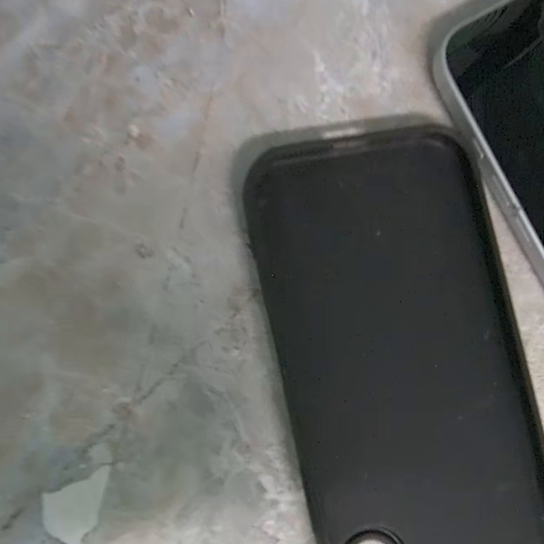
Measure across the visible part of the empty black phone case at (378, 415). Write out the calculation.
Actual size ≈ 7.8 cm
Edge pixels: (291, 436), (530, 381)
Size in pixels = √((530 − 291)² + (436 − 381)²) = 245 px
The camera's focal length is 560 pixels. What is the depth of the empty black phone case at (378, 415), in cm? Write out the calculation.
Distance = focal length × actual size / size in pixels = 560 × 7.8 / 245 = 17.8 cm
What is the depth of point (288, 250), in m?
0.167
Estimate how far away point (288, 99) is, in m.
0.172
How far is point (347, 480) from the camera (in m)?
0.164
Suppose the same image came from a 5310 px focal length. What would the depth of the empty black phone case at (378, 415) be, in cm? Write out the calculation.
Distance = focal length × actual size / size in pixels = 5310 × 7.8 / 245 = 169.1 cm
